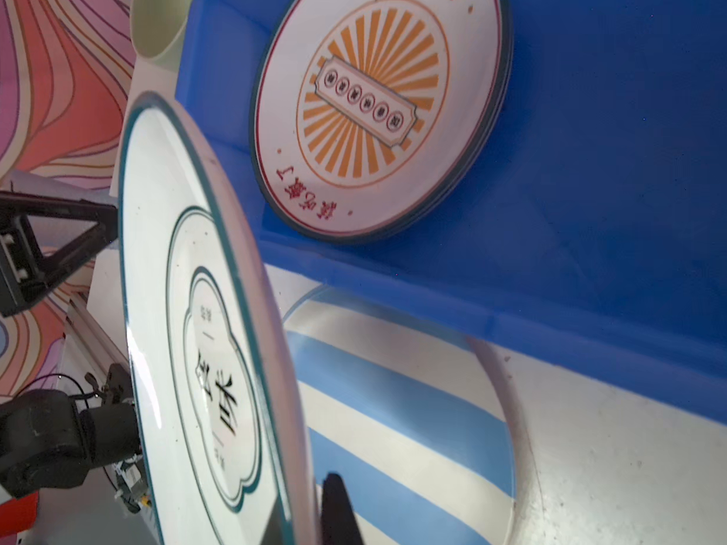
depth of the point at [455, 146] About 23.4 cm from the camera.
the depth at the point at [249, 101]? Estimated at 32.3 cm.
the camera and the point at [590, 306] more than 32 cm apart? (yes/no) no
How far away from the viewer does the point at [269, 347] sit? About 6.8 cm from the camera.
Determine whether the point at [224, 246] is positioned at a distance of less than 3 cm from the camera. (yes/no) no
